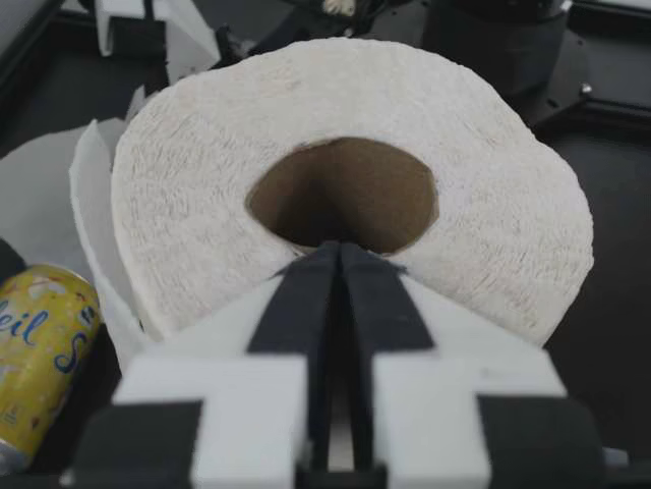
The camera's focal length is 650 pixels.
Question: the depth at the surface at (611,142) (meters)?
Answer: Approx. 0.446 meters.

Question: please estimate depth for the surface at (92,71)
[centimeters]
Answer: Approx. 46.2 centimeters.

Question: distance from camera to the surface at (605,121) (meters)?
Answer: Approx. 0.452 meters.

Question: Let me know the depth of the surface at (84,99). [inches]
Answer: Approx. 17.5 inches.

